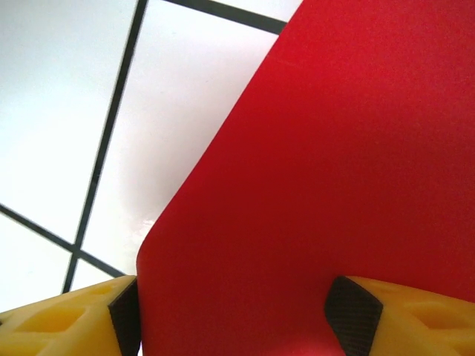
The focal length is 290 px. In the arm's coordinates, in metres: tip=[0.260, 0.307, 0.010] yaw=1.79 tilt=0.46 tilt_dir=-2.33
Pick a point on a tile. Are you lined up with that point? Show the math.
Tile: at (197, 59)
Going straight down, the gripper lands at: (243, 289)
Gap right in the image: about -0.014 m
Gap up in the image: about 0.073 m
Image right, in the arm's axes = (cos(yaw), sin(yaw)) = (cos(1.79), sin(1.79)) = (-0.217, 0.976)
Image up, in the arm's axes = (-sin(yaw), cos(yaw)) = (-0.976, -0.217)
Move = gap right * image right + gap up * image up = -0.014 * (-0.217, 0.976) + 0.073 * (-0.976, -0.217) = (-0.068, -0.030) m
New position = tip + move = (0.260, 0.307) + (-0.068, -0.030) = (0.192, 0.277) m
Length of the move = sqrt((-0.068)^2 + (-0.030)^2) = 0.074 m
Lined up (within 0.02 m)? 0.074 >= 0.02, so no
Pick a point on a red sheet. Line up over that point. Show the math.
Red sheet: at (337, 170)
Going straight down, the gripper lands at: (243, 289)
Gap right in the image: about 0.028 m
Gap up in the image: about 0.038 m
Image right, in the arm's axes = (cos(yaw), sin(yaw)) = (cos(1.79), sin(1.79)) = (-0.217, 0.976)
Image up, in the arm's axes = (-sin(yaw), cos(yaw)) = (-0.976, -0.217)
Move = gap right * image right + gap up * image up = 0.028 * (-0.217, 0.976) + 0.038 * (-0.976, -0.217) = (-0.043, 0.019) m
New position = tip + move = (0.260, 0.307) + (-0.043, 0.019) = (0.217, 0.326) m
Length of the move = sqrt((-0.043)^2 + 0.019^2) = 0.047 m
Lined up before the move (within 0.02 m)? 0.047 >= 0.02, so no
